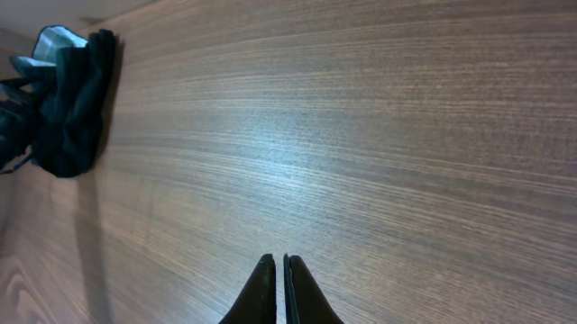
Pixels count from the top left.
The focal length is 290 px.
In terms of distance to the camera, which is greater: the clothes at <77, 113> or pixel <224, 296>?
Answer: the clothes at <77, 113>
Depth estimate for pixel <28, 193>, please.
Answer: 69.8 cm
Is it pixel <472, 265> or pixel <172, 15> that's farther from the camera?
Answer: pixel <172, 15>
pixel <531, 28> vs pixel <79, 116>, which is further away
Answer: pixel <79, 116>
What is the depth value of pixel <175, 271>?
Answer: 35.5 cm
